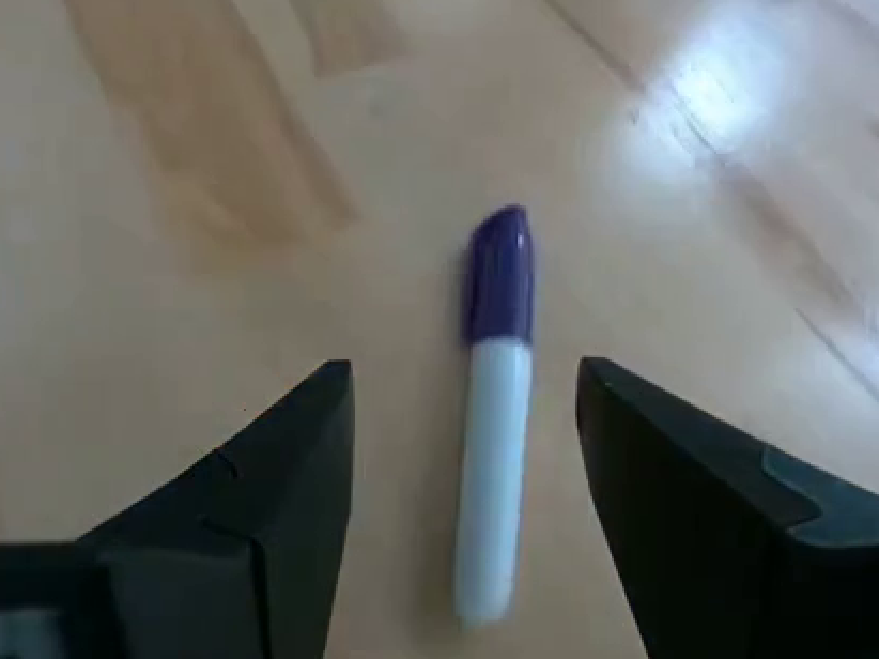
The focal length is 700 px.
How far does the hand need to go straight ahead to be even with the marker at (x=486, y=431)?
0.9 in

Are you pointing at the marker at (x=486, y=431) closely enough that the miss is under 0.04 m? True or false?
True

